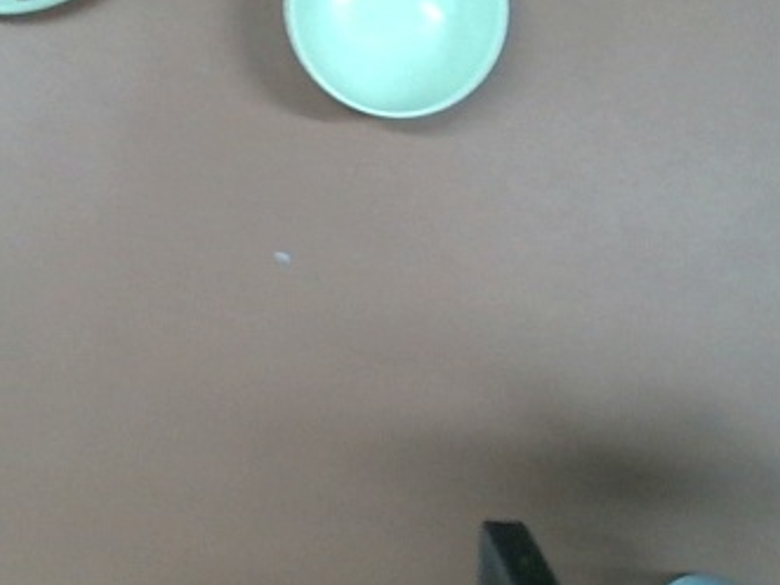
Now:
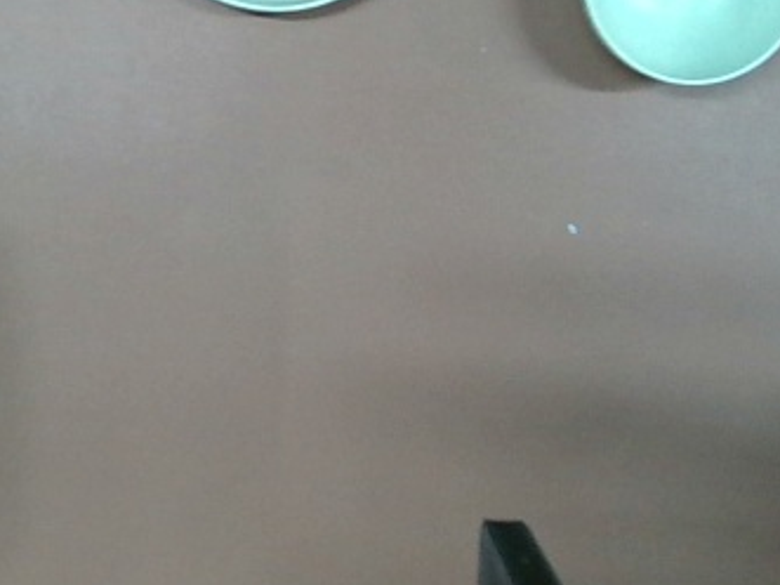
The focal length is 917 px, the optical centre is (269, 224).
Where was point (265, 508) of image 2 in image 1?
out of view
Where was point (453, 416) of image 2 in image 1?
[153, 440]
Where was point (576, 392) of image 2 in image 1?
[279, 422]
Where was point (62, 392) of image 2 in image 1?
out of view
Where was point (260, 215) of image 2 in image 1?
out of view
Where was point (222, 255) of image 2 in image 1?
out of view
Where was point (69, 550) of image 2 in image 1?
out of view
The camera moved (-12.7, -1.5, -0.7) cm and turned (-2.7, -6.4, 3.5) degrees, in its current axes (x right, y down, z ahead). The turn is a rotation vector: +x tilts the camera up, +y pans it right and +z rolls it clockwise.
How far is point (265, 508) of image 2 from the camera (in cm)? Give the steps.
Same point in image 1: out of view, so can't triangulate
Depth by eye ≈ 63.4 cm
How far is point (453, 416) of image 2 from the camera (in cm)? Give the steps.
Same point in image 1: (153, 440)
Lens distortion: small
Without the rotation = (153, 440) rotated by (2.7, 6.4, -3.5) degrees = (268, 397)
Parallax in x = 268 - 453 = -185 px
Pixels from centre = 268 - 269 = -1 px
Depth = (focal length * move right - pixels from centre * move ahead) / parallax = (917 * (-12.7) - (-1) * (-0.7)) / (-185) = (-11645.9 - 0.7) / (-185) = -11646.6 / (-185) = 63.0 cm
